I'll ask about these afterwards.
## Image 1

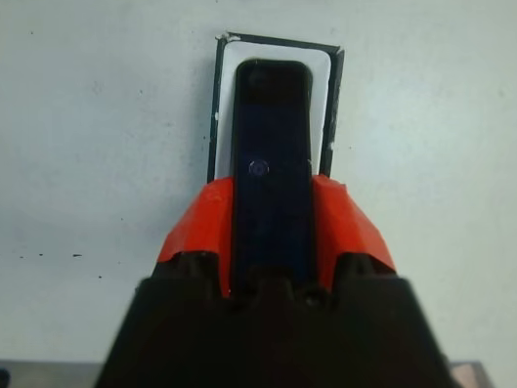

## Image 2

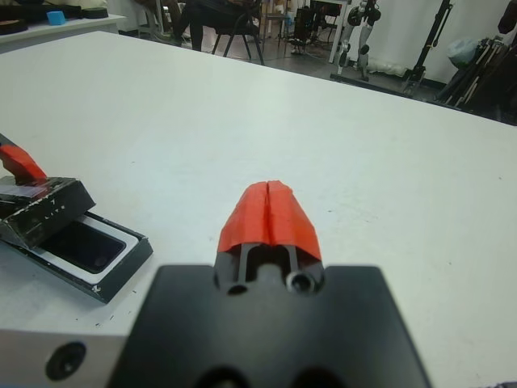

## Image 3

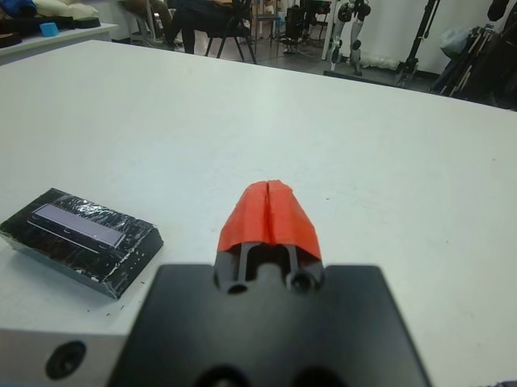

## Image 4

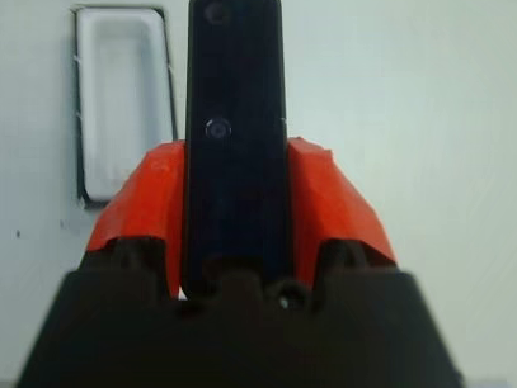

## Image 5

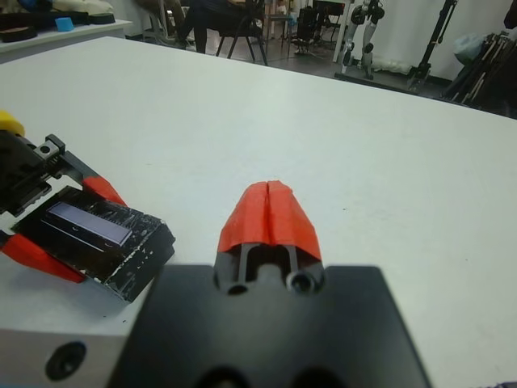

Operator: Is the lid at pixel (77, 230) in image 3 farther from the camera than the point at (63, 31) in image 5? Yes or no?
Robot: No
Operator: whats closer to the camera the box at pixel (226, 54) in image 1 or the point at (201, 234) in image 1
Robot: point at (201, 234) in image 1
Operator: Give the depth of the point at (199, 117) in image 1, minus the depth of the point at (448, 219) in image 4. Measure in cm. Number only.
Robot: -10.1
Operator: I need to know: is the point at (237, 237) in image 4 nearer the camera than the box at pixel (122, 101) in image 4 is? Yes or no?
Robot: Yes
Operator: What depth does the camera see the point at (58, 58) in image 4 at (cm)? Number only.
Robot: 20.5
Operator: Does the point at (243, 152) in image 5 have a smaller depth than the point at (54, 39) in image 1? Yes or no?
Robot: No
